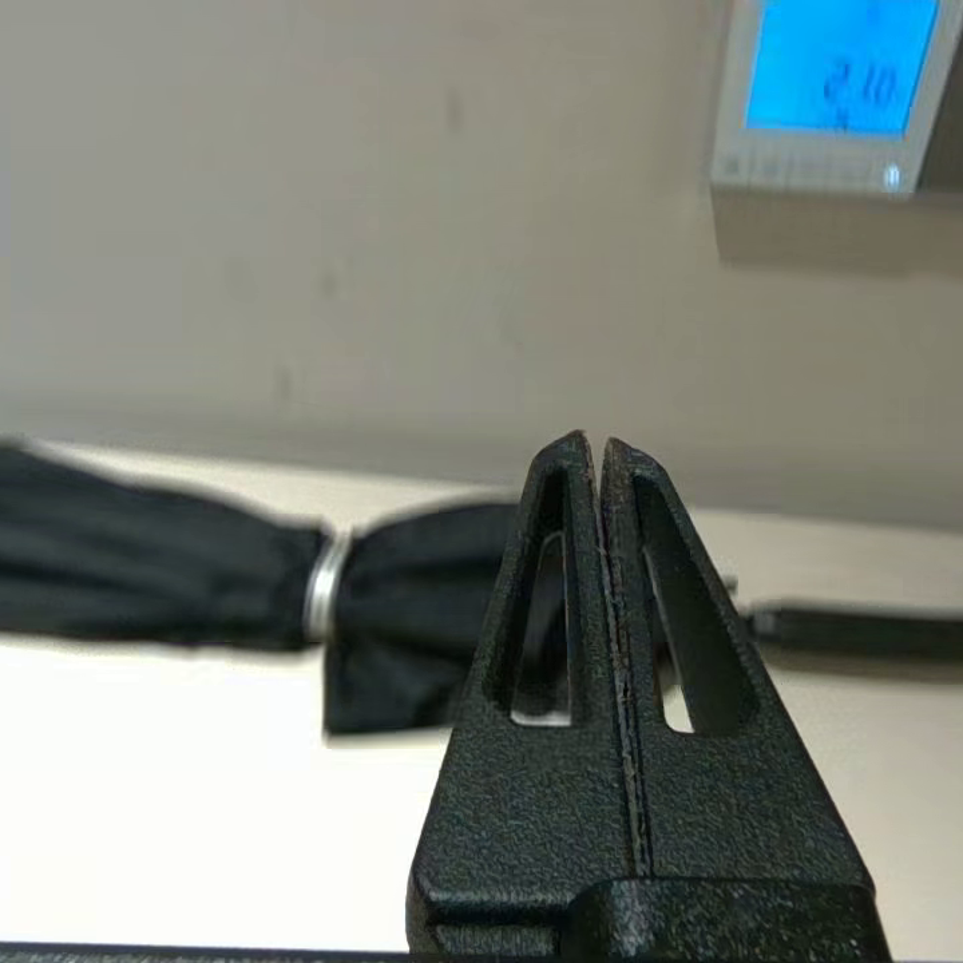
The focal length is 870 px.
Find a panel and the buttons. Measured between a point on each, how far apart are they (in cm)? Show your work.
Panel: pixel (833, 90), depth ~ 34.4 cm
Buttons: pixel (805, 171), depth ~ 36.4 cm
Difference across the image ~ 2.6 cm
Depth difference = 36.4 - 34.4 = 2.0 cm
Total distance = sqrt(difference across the image**2 + depth difference**2) = sqrt(2.6**2 + 2.0**2) = 3.3 cm
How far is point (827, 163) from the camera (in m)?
0.36
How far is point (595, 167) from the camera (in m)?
0.39
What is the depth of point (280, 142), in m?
0.41
